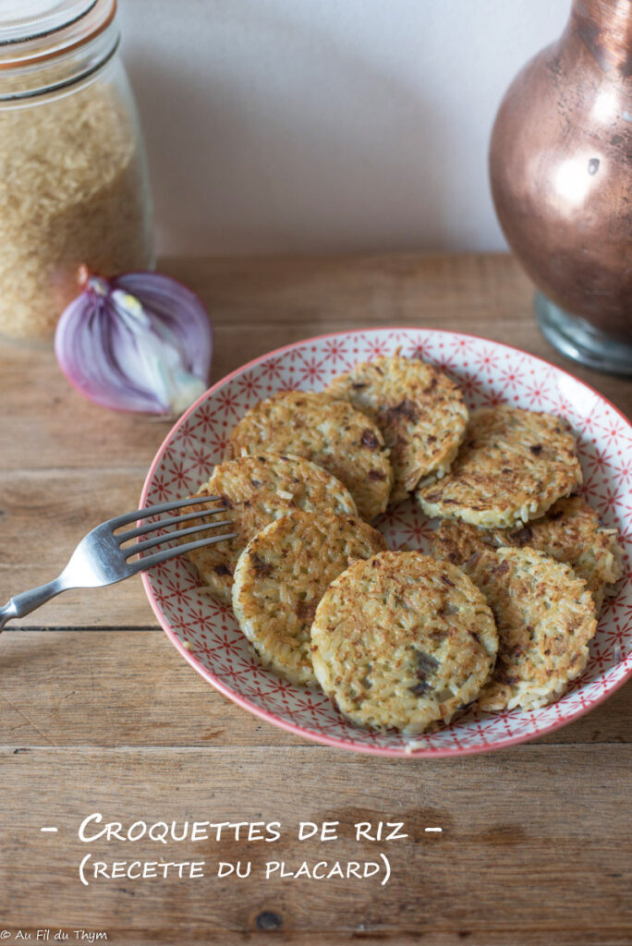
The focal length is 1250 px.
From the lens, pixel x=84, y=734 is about 47 centimetres away.
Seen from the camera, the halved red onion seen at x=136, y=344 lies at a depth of 57 centimetres.
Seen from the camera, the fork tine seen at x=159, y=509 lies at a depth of 49 centimetres.
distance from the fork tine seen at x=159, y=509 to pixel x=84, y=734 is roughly 9 centimetres
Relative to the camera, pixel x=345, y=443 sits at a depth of 51 centimetres.
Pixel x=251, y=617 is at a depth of 46 centimetres.
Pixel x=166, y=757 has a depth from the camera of 47 centimetres.
